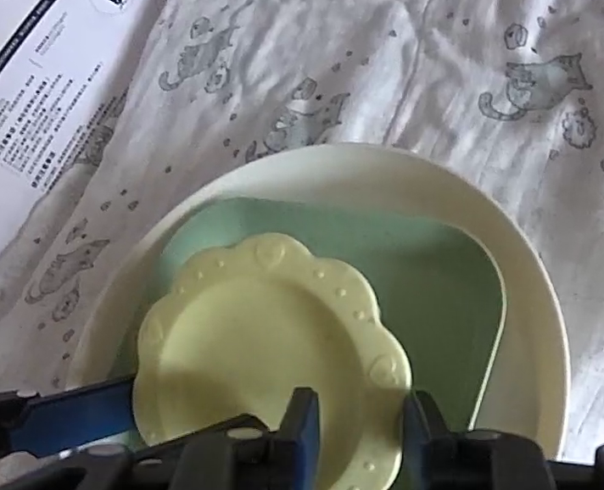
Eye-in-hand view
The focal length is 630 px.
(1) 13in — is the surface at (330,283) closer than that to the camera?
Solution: Yes.
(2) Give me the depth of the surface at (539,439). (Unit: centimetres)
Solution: 15.4cm.
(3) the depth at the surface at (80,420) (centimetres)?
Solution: 19.6cm.
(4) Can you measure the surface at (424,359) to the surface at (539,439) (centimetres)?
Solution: 4.7cm.
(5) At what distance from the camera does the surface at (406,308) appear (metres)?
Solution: 0.202m.
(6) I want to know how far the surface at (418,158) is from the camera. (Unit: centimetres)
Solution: 21.5cm.
